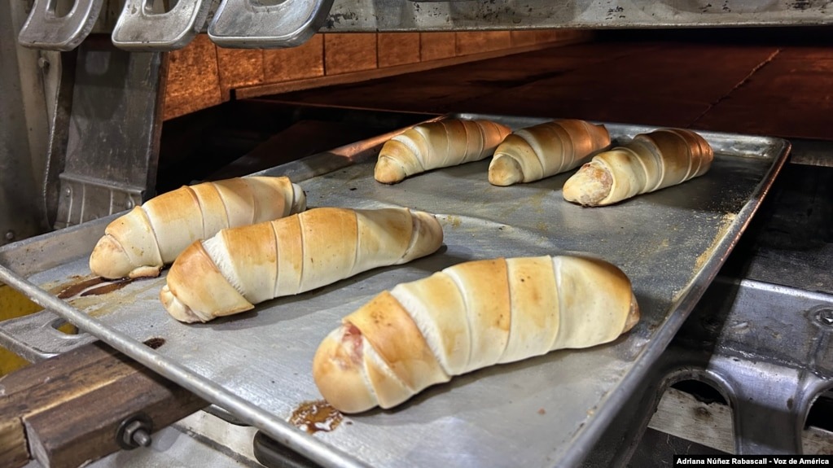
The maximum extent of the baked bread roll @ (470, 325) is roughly 26.8cm.
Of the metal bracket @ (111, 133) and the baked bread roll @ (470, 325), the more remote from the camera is the metal bracket.
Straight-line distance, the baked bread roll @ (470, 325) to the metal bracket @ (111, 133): 72.6cm.
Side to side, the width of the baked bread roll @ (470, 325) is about 8.5cm.
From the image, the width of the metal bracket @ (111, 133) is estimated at 13.1cm.
